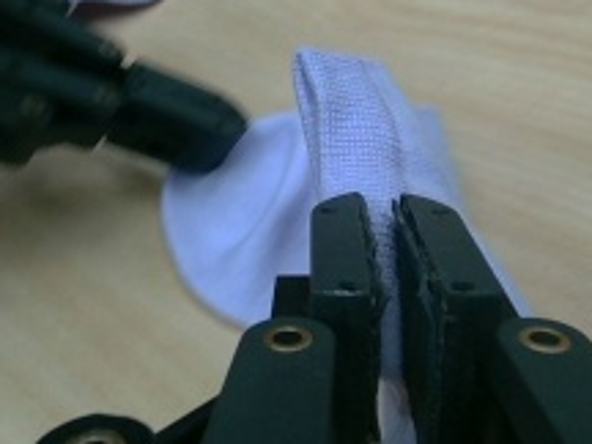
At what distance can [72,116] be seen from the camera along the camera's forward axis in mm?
171

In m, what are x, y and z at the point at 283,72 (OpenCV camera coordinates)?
(-0.004, -0.057, 0.227)

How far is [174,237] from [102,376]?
46 mm

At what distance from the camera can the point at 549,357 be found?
0.065 metres

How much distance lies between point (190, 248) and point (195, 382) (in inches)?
1.67

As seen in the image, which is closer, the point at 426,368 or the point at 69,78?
the point at 426,368

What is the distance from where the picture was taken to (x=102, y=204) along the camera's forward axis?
0.208m

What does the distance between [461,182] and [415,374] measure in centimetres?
10.7

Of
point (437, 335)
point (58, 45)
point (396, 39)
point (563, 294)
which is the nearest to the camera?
point (437, 335)

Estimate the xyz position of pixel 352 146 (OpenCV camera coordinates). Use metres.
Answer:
(0.013, -0.018, 0.139)

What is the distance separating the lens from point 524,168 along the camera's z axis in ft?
0.596

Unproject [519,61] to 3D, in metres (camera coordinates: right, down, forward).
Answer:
(0.080, -0.057, 0.207)

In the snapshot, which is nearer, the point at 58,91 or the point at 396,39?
the point at 58,91

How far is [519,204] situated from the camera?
175 mm

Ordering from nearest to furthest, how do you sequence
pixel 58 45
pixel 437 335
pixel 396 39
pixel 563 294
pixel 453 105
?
pixel 437 335
pixel 563 294
pixel 58 45
pixel 453 105
pixel 396 39

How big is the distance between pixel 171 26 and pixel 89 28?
0.074 metres

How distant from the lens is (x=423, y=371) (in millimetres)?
83

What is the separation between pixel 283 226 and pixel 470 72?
89 mm

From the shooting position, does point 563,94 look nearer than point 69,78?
No

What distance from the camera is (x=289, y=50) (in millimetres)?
233

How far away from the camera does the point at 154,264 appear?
0.190 m

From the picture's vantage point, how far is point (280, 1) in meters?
0.252
